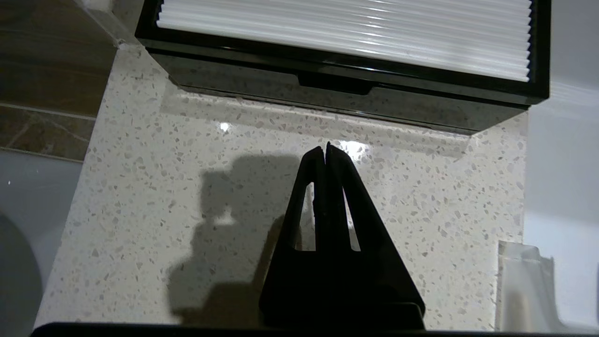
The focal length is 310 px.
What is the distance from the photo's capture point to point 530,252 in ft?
0.693

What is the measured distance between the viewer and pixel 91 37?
0.233 m

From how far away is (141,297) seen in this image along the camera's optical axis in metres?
0.206

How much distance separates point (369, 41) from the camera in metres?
0.169

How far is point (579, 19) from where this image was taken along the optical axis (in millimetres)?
253

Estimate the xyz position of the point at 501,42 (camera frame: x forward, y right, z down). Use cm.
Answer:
(16.7, 11.0, -7.1)

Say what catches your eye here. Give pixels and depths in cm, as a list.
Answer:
- box (355,100): 20.1 cm
- speckled worktop (154,196): 21.6 cm

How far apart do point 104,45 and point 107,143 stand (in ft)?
0.273

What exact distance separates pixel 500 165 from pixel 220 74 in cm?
20.6

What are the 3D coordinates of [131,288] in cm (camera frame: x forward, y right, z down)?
(20.6, -11.5, 7.8)

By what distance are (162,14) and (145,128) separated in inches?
3.50

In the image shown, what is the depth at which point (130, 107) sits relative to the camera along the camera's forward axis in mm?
228

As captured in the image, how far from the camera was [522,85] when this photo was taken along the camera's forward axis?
0.527 ft

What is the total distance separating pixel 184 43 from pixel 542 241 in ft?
0.891

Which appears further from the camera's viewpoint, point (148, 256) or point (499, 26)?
point (148, 256)

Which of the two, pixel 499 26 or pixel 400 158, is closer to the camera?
pixel 499 26

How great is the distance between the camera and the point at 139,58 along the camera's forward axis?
23.5 centimetres
